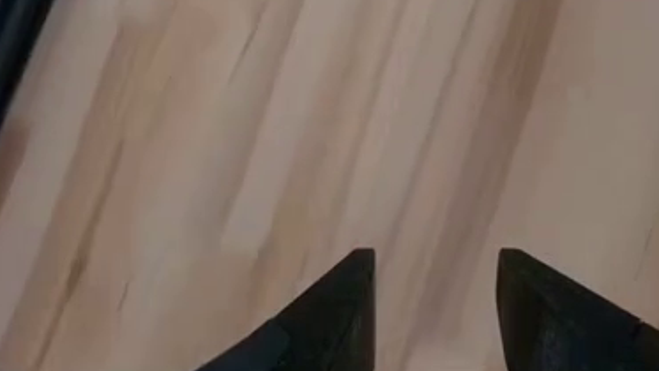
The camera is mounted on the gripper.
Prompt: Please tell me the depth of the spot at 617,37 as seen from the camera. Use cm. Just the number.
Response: 33.1

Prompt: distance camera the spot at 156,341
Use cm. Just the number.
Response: 32.1

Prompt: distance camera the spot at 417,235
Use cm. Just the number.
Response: 32.3

